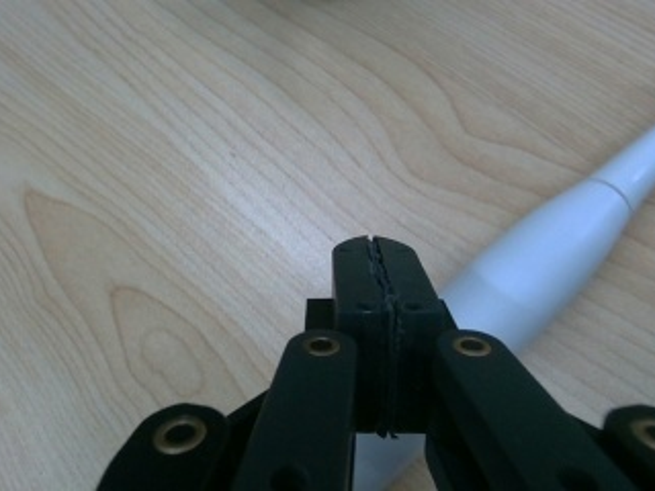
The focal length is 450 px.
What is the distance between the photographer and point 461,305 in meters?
0.097

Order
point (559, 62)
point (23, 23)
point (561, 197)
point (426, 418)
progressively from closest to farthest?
point (426, 418) < point (561, 197) < point (559, 62) < point (23, 23)

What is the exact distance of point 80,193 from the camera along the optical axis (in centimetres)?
15.8

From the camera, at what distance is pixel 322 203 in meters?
0.145

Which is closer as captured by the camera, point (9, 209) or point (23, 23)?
point (9, 209)

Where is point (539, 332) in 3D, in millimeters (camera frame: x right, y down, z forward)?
(58, 24, 120)

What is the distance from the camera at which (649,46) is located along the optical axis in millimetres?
156

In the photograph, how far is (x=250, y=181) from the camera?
152mm

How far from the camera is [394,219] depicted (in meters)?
0.140

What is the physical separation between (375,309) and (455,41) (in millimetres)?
130

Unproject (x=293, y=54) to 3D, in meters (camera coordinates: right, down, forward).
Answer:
(-0.013, -0.075, 0.173)

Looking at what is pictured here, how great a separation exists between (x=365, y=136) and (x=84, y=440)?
0.415 feet

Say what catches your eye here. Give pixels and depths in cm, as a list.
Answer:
- pale wooden tabletop (105,154): 16.4 cm

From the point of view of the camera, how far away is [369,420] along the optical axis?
0.083 metres

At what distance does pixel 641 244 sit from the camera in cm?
12.8

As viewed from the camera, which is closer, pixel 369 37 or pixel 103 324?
pixel 103 324

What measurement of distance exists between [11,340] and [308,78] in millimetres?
133
